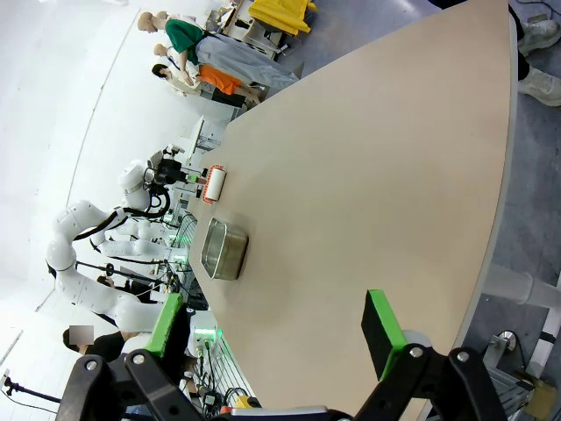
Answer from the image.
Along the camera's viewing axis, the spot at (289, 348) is 42.6 centimetres out.
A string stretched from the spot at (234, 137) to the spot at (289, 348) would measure 82.6 centimetres.
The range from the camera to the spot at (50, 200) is 384.5 centimetres.
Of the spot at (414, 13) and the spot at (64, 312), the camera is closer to the spot at (414, 13).
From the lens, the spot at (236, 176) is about 91.7 centimetres away.
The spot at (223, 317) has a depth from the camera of 70.4 centimetres.
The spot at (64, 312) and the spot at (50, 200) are 166.1 centimetres apart.
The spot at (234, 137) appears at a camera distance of 108.5 centimetres.
